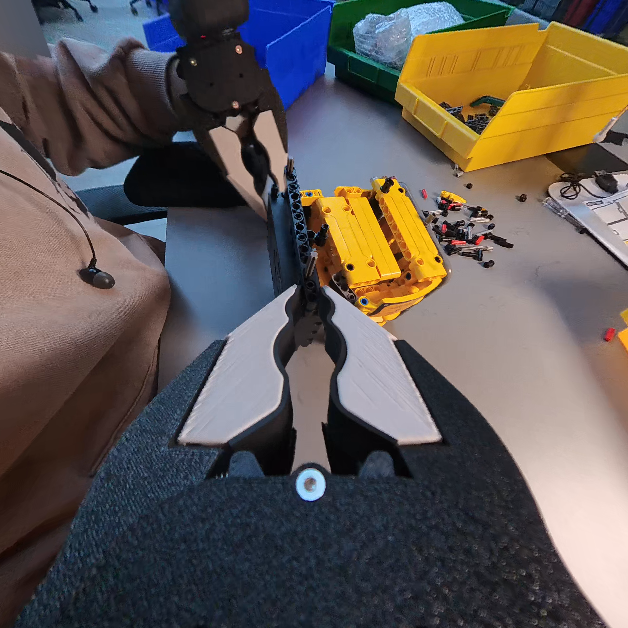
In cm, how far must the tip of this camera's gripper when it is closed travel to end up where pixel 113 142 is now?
36.7

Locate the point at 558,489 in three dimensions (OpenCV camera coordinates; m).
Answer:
(0.176, 0.127, 0.190)

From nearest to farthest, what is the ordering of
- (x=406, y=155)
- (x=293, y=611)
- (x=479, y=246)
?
(x=293, y=611)
(x=479, y=246)
(x=406, y=155)

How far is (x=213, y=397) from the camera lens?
74mm

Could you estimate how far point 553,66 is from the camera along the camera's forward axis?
0.465 metres

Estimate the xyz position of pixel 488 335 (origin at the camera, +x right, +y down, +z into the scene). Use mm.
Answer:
(169, 21, 254)

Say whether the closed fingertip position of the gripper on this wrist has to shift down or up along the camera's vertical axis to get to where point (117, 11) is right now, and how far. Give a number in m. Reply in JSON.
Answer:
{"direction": "up", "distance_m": 3.568}

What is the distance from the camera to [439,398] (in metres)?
0.074

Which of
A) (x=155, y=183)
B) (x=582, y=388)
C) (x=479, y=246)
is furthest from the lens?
(x=155, y=183)

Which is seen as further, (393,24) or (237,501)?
(393,24)

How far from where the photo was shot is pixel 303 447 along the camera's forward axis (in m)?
0.201

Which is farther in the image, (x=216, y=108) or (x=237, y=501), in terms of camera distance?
(x=216, y=108)

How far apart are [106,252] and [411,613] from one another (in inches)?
10.41

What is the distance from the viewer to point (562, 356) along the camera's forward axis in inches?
9.63

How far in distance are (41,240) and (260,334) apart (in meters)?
0.175

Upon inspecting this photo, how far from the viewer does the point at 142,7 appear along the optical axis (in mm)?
3231

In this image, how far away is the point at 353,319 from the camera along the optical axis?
107 millimetres

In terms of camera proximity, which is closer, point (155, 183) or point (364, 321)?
point (364, 321)

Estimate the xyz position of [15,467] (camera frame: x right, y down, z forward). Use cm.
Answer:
(-16.6, 8.5, 14.6)

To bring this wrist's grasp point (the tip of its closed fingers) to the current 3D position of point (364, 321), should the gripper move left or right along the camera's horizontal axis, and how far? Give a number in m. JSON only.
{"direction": "right", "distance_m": 0.020}

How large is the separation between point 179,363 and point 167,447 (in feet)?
0.628

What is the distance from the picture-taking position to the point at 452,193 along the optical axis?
1.175ft

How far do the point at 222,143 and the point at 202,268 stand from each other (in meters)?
0.127

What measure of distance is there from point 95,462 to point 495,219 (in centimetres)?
47.6

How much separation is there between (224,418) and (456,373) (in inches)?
8.87

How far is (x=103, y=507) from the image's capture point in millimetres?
52

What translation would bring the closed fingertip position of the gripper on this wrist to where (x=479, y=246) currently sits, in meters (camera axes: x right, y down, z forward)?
(0.195, -0.066, 0.158)
